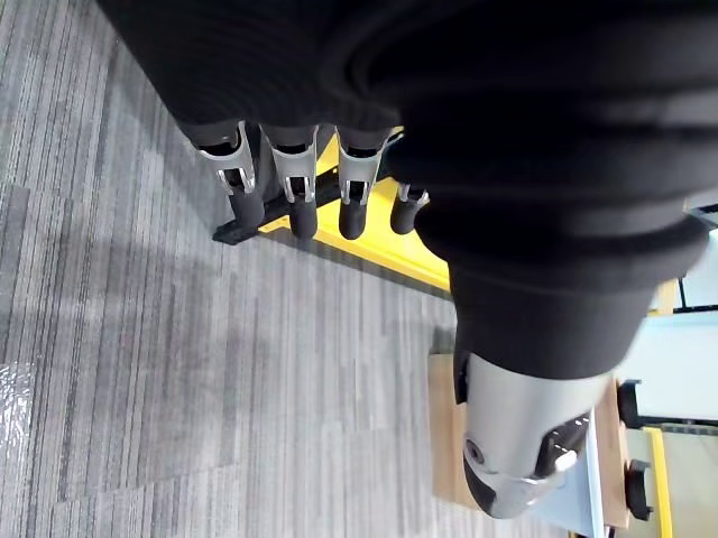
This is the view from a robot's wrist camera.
- Judge whether the surface at 411,515 lies more than 0.69 m away from the camera. Yes or no?
- Yes.
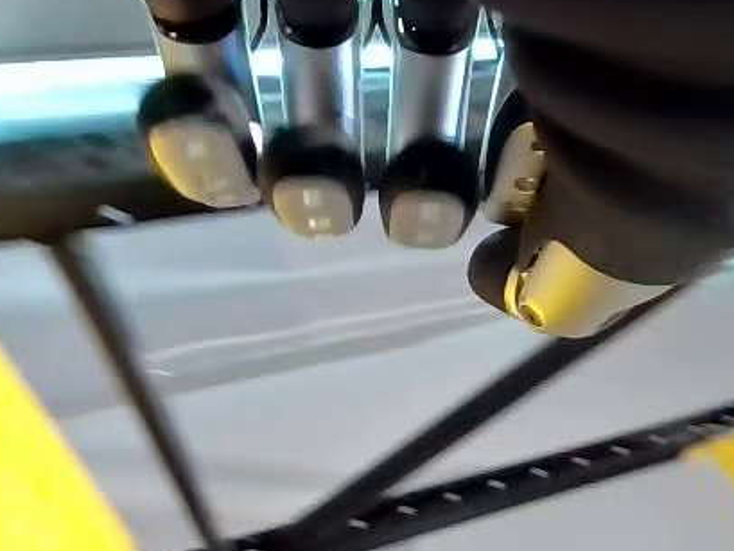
- Judge whether the surface at 298,74 lies more than 0.14 m away from the camera. Yes or no?
- No.
